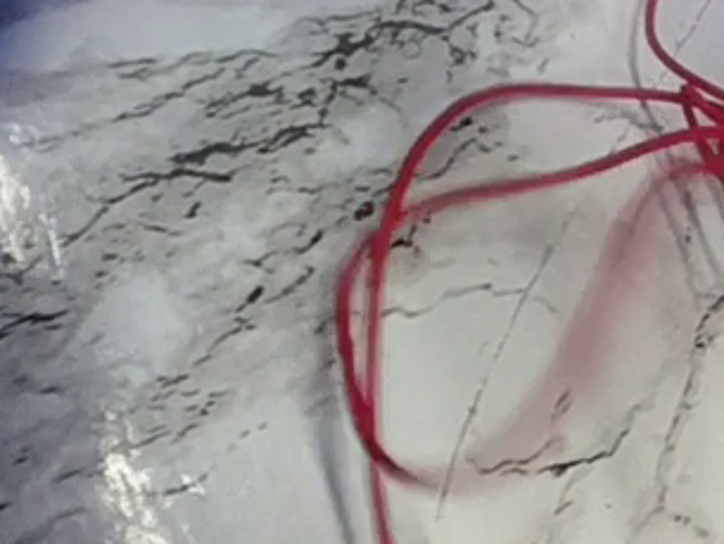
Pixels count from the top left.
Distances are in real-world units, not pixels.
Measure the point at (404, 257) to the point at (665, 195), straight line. 5.3 cm.
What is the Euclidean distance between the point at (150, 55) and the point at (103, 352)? 3.8 cm.
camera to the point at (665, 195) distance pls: 13.3 cm.
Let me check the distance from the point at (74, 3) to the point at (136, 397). 5.1 cm.
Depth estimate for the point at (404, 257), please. 11.1 cm.
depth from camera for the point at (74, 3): 9.6 cm.
